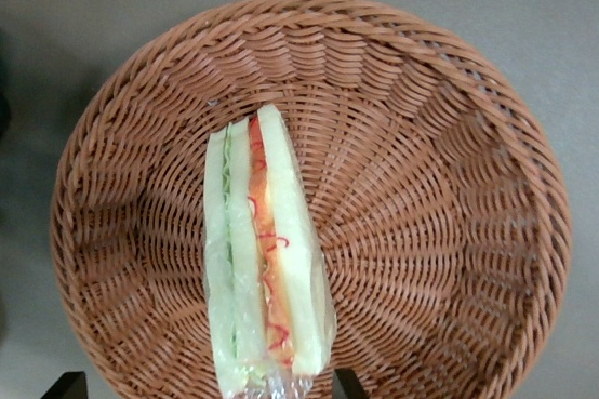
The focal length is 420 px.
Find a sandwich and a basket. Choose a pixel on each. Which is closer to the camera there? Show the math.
Sandwich: pixel (262, 267), depth ≈ 18.7 cm
Basket: pixel (435, 224), depth ≈ 25.8 cm
Comparison: 18.7 < 25.8
Answer: sandwich
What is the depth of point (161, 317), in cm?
31.0
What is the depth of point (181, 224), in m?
0.283
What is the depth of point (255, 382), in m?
0.176
